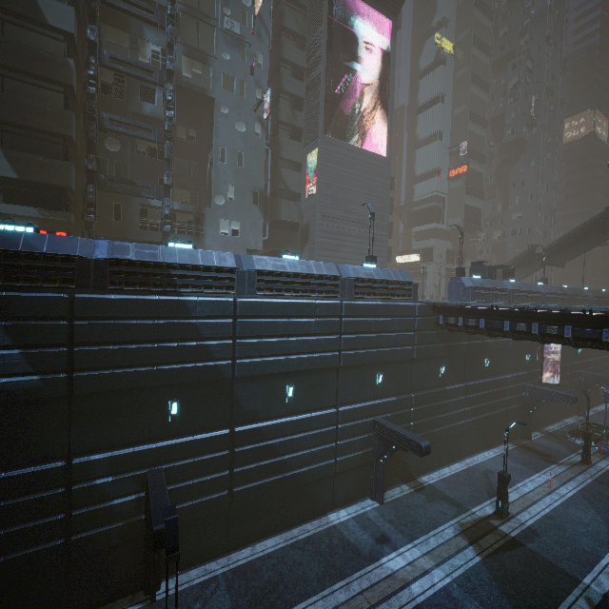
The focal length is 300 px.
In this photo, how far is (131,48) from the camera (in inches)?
872

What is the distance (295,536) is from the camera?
15414mm

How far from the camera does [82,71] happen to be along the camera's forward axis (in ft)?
67.8

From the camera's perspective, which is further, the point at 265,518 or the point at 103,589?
the point at 265,518

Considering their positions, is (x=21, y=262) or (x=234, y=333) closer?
(x=21, y=262)

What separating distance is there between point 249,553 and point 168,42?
107 ft

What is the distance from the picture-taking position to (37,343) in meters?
10.4

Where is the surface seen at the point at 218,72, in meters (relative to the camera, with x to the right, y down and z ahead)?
(-7.11, -19.12, 25.12)

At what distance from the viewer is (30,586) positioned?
10.7 meters

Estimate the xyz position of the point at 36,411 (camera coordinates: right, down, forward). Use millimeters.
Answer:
(-9305, 3719, 10578)

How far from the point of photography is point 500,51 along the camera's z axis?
59.7 m

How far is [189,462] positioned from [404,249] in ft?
168

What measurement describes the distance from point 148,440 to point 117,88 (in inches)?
946

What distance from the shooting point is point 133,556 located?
12.3 m

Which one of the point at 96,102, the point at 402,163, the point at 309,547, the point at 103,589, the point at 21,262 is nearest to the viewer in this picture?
the point at 21,262

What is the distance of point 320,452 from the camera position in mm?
16438

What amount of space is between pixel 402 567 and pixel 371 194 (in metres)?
29.8

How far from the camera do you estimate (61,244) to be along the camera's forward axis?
36.7ft

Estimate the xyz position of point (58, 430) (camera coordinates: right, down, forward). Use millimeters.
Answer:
(-8810, 4516, 10906)

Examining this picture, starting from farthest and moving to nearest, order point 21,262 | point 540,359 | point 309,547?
point 540,359 → point 309,547 → point 21,262

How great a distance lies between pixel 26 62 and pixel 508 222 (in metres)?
69.6

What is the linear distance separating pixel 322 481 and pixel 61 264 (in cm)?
1597

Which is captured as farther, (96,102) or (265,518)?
(96,102)
